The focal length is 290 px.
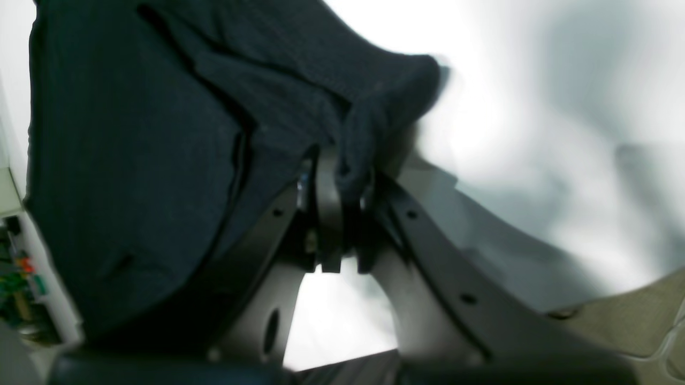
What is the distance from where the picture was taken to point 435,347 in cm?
6.1

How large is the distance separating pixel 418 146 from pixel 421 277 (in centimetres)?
6.7

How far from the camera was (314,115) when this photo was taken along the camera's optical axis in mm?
135

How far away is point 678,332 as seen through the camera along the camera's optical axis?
634 mm

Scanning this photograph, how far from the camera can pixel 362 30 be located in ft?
0.396

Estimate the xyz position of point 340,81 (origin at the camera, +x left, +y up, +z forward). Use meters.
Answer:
(0.001, 0.048, 0.126)

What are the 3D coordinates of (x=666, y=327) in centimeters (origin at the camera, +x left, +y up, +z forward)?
(-72.9, -30.4, 64.5)

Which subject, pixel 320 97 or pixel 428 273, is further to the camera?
pixel 320 97

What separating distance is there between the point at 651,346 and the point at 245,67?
1020 mm

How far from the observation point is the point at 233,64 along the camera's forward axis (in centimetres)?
15.1

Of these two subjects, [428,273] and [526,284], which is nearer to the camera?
[428,273]

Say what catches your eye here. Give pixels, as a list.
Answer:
- cloth [134,161]

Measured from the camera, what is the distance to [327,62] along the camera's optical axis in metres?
0.128

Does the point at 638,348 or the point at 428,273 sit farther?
the point at 638,348

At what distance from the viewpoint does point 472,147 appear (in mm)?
108

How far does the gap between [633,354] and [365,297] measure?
94.3 centimetres

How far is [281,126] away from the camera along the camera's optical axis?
148 millimetres

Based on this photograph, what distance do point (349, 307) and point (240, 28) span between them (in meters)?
0.154
